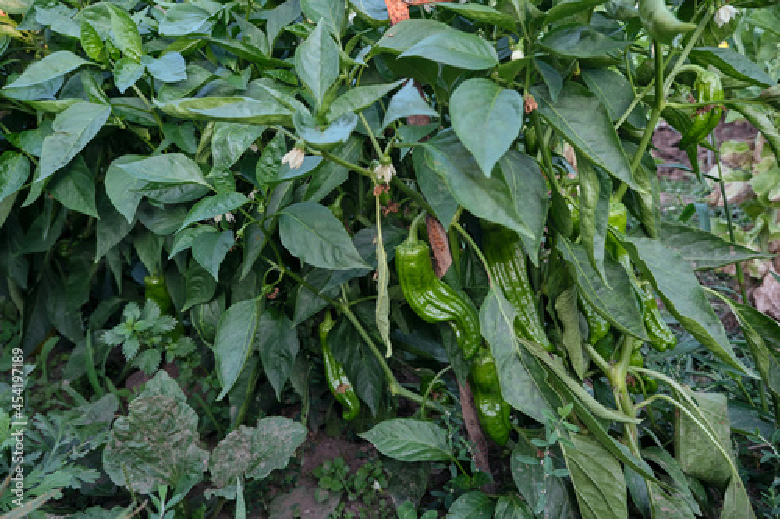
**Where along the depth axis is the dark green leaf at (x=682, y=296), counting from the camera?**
56.3 cm

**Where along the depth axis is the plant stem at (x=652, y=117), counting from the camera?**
57.2 cm

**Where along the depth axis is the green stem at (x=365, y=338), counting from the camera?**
69.1 cm

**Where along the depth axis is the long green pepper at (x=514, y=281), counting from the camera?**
62.0 cm

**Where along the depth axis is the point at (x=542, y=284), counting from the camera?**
64.8 cm

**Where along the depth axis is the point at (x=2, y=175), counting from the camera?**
69.9 cm

